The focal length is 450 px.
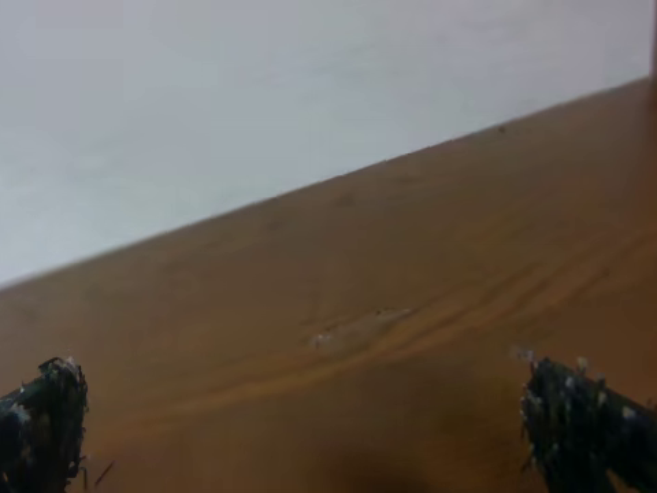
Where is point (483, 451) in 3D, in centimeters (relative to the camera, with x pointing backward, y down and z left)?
(-25.4, 11.4, -8.6)

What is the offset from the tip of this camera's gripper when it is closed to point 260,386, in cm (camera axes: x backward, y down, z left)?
(-23.7, 7.1, 4.4)

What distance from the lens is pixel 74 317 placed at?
48.2cm

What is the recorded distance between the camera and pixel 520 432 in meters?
0.259

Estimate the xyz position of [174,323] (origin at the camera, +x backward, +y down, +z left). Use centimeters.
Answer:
(-42.6, 7.6, 15.1)

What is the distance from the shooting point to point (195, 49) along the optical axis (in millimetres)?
515

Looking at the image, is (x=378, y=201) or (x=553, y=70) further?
(x=553, y=70)

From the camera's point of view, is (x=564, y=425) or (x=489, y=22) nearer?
(x=564, y=425)

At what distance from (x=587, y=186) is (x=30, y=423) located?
0.492 meters

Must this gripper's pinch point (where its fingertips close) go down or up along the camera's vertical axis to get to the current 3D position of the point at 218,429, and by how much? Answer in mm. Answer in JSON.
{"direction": "down", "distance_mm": 94}

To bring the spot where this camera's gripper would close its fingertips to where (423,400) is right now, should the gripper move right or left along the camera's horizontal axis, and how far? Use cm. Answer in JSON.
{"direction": "right", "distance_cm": 6.8}

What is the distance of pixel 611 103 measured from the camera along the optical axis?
0.599m

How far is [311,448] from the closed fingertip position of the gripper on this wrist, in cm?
20.7

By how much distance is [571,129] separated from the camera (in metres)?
0.564

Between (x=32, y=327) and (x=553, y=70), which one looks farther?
(x=553, y=70)

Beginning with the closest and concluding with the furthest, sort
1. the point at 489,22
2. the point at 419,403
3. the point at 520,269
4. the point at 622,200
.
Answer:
the point at 419,403 < the point at 520,269 < the point at 622,200 < the point at 489,22

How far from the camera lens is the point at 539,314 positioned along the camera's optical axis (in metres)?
0.328

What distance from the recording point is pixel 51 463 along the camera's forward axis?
82 mm

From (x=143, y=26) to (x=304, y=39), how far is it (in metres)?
0.189

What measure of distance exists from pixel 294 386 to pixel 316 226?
232 millimetres

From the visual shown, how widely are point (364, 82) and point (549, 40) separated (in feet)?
0.811

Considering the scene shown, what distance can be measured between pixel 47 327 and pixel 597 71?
0.771 metres

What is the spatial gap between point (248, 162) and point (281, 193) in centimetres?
6.4

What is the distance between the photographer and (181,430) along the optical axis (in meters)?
0.313

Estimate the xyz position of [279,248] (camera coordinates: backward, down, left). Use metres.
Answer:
(-0.497, 0.002, 0.055)

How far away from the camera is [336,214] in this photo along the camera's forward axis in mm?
530

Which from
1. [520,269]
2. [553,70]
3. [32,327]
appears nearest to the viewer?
[520,269]
